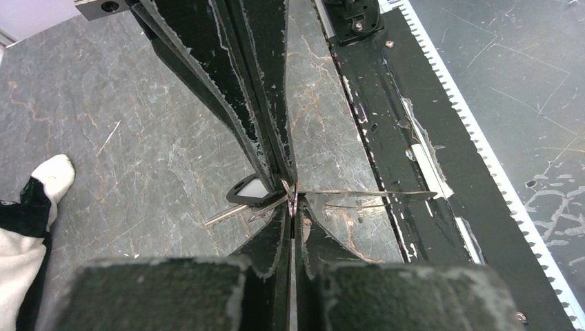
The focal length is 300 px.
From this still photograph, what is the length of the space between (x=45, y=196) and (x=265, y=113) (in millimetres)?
512

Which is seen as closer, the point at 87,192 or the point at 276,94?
the point at 276,94

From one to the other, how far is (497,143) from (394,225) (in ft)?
0.487

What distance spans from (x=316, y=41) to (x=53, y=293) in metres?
0.523

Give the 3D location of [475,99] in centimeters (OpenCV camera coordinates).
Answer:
(21.5, -8.1, 35.7)

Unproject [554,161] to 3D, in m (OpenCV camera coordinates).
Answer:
(0.270, -0.005, 0.310)

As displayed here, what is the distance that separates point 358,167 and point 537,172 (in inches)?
7.33

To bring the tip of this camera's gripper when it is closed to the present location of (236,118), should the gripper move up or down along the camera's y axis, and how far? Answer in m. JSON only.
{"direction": "up", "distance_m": 0.033}

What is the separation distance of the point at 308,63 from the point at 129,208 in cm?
33.8

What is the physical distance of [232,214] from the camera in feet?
1.249

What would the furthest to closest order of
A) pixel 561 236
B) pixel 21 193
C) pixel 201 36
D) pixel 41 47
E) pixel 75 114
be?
pixel 41 47
pixel 75 114
pixel 21 193
pixel 561 236
pixel 201 36

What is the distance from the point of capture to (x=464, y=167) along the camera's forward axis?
331mm

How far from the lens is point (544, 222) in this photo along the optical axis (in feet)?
0.959

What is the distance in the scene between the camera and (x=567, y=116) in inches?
12.71

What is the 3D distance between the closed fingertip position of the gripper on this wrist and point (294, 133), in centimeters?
26.5

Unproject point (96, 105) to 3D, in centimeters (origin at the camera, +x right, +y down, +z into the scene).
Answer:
(-36.2, -11.0, 53.4)

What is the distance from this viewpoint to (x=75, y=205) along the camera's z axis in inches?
18.06

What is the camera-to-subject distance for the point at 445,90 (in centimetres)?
37.1

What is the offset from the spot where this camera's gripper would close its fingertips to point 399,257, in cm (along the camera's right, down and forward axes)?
(11.1, 7.8, 16.8)

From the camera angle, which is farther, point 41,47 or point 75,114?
point 41,47

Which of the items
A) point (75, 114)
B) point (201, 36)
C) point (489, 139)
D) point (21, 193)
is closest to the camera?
point (201, 36)

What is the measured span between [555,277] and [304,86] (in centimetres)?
35.4

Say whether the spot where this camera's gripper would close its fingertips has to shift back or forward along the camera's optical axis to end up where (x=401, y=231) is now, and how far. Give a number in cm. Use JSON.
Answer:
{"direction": "forward", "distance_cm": 17.7}

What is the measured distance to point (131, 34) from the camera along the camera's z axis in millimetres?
588

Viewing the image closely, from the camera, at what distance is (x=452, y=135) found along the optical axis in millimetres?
348

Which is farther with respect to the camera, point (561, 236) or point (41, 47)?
point (41, 47)

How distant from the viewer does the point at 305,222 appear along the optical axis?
0.109 meters
